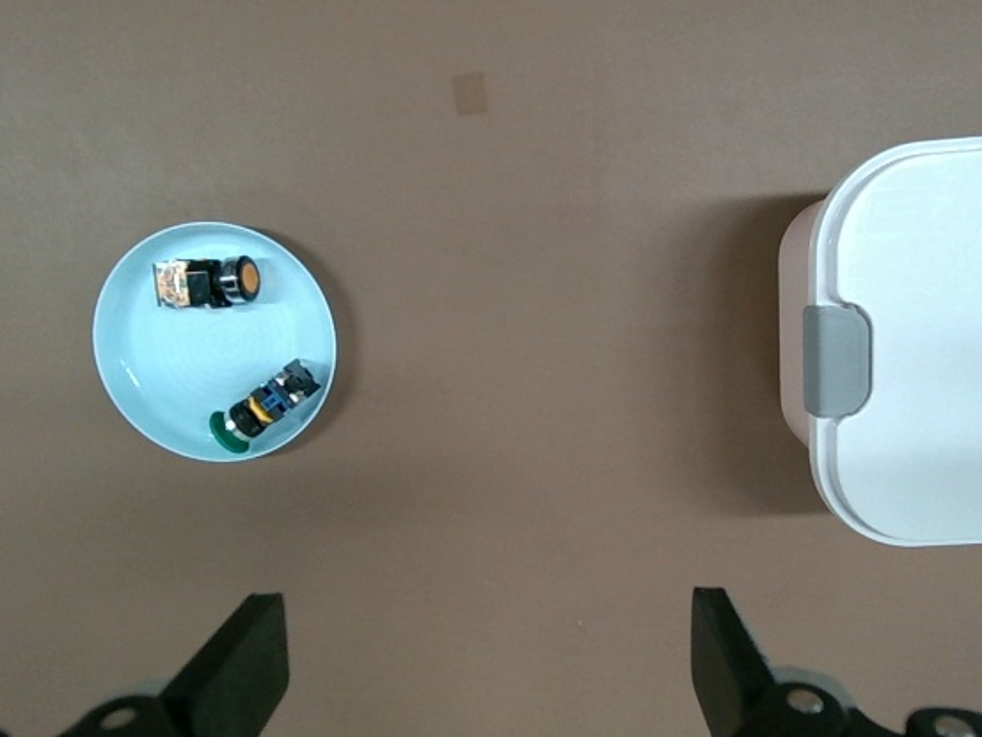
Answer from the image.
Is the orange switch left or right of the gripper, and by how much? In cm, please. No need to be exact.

left by 23 centimetres

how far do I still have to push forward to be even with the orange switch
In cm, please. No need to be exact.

35 centimetres

